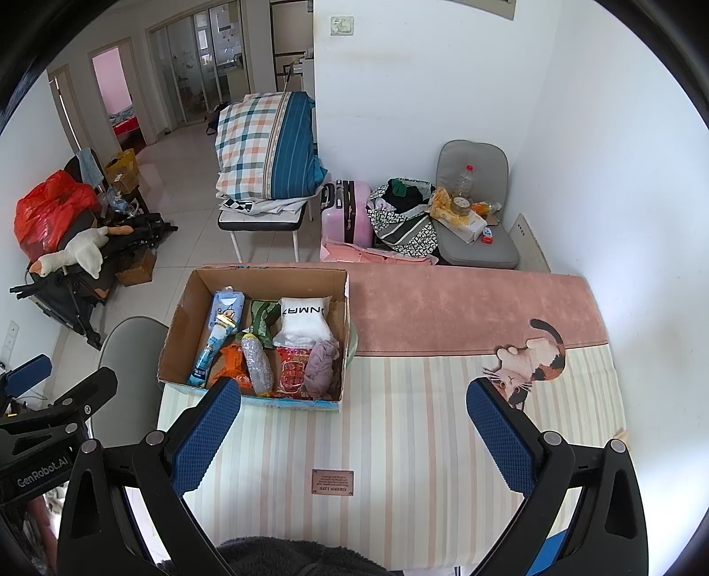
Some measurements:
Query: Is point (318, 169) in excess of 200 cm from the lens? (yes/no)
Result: no
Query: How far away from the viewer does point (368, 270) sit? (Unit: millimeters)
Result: It's roughly 679 mm from the lens.
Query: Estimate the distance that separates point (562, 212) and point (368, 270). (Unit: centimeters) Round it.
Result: It's about 86 cm.
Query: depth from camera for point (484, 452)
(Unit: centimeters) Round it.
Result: About 45 cm.
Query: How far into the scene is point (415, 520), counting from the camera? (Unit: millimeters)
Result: Looks like 377 mm.
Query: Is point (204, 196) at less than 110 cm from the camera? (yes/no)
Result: no
